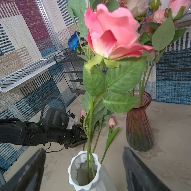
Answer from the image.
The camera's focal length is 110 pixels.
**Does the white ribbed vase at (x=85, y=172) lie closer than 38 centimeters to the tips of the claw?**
yes

